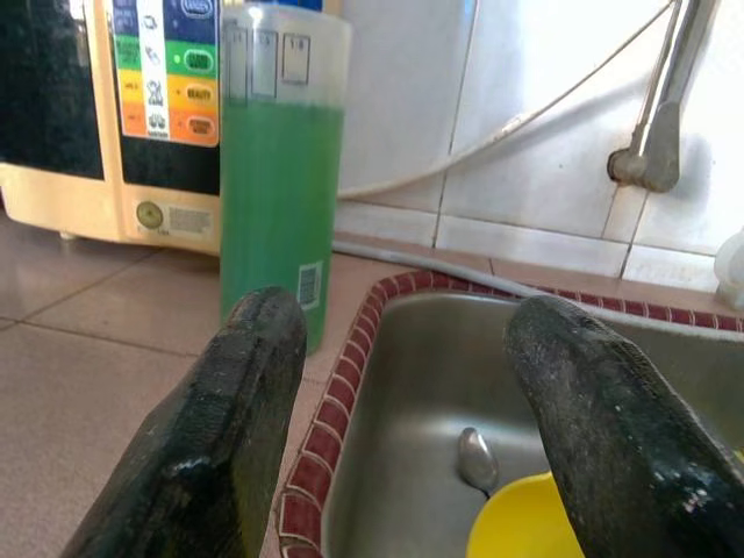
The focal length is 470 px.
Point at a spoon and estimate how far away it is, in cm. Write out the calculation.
Position in the image: (477, 457)
Opposite edges: (478, 431), (478, 489)
Size in the image = 489 - 431 = 58 px
True size ≈ 4.8 cm
Depth = focal length × true size / size in the image = 470 × 4.8 / 58 = 38.9 cm
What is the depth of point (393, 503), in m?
0.360
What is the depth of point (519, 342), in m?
0.100
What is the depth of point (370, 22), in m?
0.419
